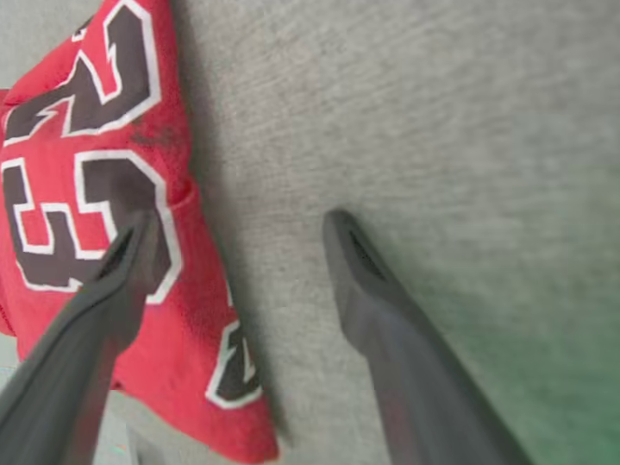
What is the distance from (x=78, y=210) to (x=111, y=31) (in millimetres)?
53

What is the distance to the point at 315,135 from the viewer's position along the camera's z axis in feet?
0.310

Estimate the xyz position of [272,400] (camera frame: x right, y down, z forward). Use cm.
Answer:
(-1.2, 5.3, 13.7)

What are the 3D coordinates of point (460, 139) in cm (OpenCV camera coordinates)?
(2.6, -1.6, 7.6)

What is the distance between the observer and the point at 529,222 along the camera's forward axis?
0.243ft

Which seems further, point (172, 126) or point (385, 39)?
point (172, 126)

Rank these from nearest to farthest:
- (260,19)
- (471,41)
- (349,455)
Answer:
1. (471,41)
2. (260,19)
3. (349,455)

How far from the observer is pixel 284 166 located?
10.3cm

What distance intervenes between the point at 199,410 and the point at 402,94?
0.102 metres

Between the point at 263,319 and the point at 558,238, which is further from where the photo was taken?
the point at 263,319

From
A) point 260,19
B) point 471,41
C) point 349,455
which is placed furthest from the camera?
point 349,455

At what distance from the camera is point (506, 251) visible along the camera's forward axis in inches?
3.07

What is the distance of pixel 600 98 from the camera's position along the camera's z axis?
0.064 m

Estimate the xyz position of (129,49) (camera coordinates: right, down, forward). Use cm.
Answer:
(-4.9, -5.0, 10.5)

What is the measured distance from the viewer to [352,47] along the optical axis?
0.273 ft

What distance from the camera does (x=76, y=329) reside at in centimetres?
6.7

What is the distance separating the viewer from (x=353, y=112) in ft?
0.286

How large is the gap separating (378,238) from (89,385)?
0.062 meters

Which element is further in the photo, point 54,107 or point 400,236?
point 54,107

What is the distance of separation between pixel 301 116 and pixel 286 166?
13 mm

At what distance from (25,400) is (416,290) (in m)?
0.072

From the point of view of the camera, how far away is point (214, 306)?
116mm
